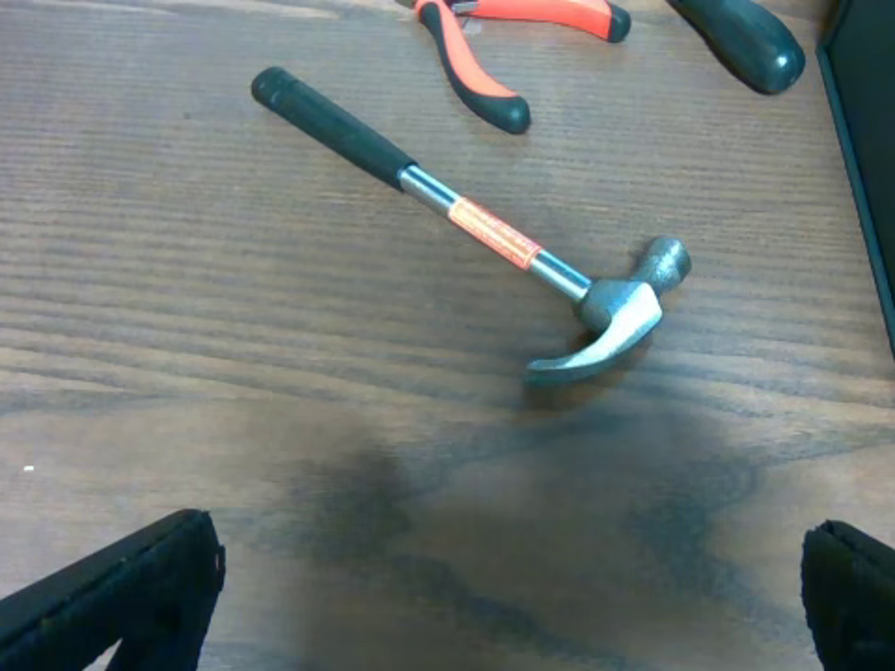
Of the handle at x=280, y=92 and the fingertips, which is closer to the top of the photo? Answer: the handle at x=280, y=92
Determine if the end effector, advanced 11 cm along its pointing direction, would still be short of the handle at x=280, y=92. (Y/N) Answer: Y
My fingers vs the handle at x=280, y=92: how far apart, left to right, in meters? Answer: 0.09 m to the left
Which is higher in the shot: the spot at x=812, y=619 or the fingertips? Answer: the fingertips
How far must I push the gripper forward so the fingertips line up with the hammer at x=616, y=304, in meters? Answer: 0.10 m
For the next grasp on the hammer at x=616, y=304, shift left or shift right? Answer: right
